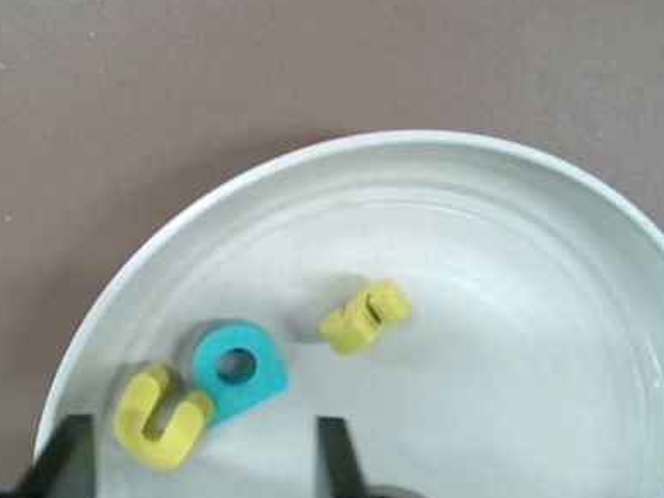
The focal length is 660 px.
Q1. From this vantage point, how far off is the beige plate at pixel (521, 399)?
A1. around 8.6 inches

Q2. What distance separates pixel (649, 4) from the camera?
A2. around 8.1 inches

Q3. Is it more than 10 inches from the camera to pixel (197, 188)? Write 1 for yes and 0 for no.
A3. 0

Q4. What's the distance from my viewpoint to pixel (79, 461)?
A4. around 5.6 inches

